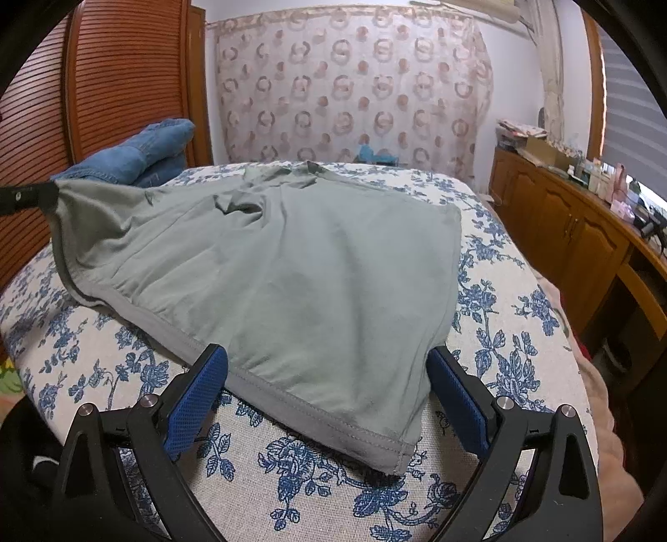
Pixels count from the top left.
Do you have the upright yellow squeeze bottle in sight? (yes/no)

no

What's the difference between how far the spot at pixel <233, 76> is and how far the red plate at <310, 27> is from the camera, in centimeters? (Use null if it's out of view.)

null

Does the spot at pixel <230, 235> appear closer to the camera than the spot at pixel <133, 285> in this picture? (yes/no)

no

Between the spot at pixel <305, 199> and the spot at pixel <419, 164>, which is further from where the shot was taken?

the spot at pixel <419, 164>

